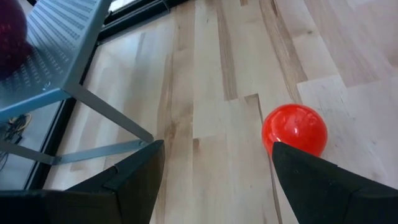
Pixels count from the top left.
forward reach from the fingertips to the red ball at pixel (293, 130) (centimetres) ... 5.4
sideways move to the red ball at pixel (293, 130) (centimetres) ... right by 6.6
